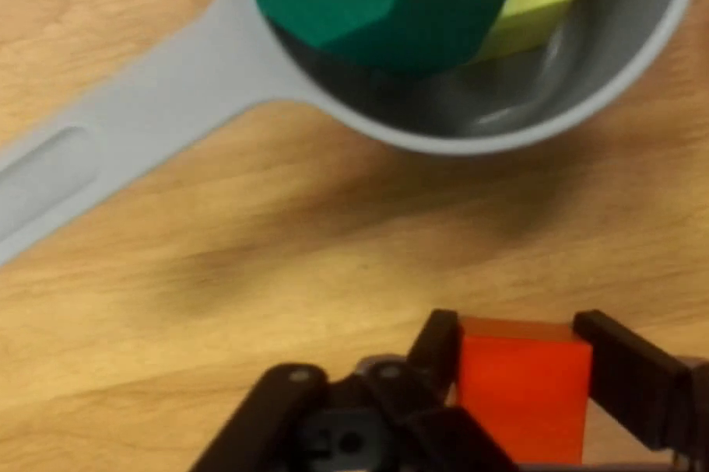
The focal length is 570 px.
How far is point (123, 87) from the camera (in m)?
0.108
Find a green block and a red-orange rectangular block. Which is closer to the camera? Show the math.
Green block: pixel (401, 32), depth ≈ 10.1 cm
Red-orange rectangular block: pixel (525, 358), depth ≈ 14.3 cm
Depths: 10.1 < 14.3
Closer to the camera: green block
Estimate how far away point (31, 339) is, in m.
0.176
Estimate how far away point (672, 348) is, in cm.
16.8
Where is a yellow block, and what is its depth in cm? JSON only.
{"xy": [532, 12], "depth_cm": 12.6}
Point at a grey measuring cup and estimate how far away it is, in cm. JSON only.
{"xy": [228, 65], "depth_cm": 10.7}
